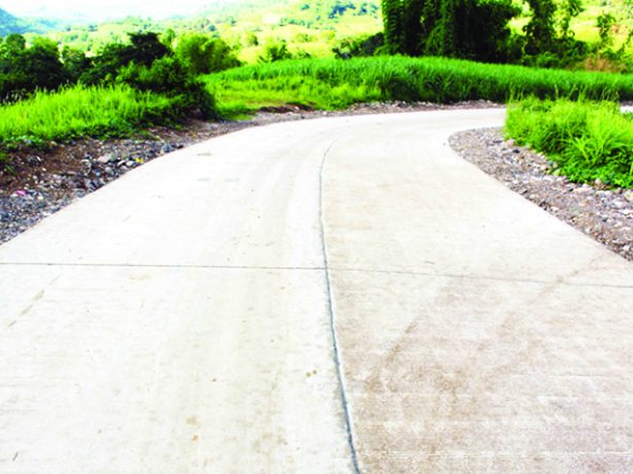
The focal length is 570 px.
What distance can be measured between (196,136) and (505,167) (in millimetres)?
6147

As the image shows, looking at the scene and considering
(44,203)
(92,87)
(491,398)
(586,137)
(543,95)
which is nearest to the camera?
(491,398)

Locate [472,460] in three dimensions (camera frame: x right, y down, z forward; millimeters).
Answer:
(662, 944, 2412)

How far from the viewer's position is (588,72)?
3377cm

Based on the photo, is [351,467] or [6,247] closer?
[351,467]

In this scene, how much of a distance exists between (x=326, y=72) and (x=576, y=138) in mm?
16709

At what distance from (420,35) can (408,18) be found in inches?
65.5

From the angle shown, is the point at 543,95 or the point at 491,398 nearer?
the point at 491,398

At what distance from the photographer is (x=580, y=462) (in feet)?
7.94

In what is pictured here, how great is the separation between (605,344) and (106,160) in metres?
6.91

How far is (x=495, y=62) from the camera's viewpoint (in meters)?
46.5

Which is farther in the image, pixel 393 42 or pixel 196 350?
pixel 393 42

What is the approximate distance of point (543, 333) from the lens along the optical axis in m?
3.49

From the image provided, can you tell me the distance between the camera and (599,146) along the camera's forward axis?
25.5ft

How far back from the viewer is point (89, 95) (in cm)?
1089

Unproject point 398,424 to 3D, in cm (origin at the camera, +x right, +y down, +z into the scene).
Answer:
(38, 87, 262)

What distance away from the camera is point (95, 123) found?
30.7ft

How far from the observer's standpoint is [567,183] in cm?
762

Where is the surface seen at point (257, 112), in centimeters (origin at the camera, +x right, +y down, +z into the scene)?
(-175, -370, 1692)

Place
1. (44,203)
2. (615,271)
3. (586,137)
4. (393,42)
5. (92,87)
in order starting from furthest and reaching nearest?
(393,42) → (92,87) → (586,137) → (44,203) → (615,271)

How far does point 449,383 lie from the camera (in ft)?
9.67

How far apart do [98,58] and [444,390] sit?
3706cm

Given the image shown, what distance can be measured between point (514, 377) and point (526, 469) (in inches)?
27.9
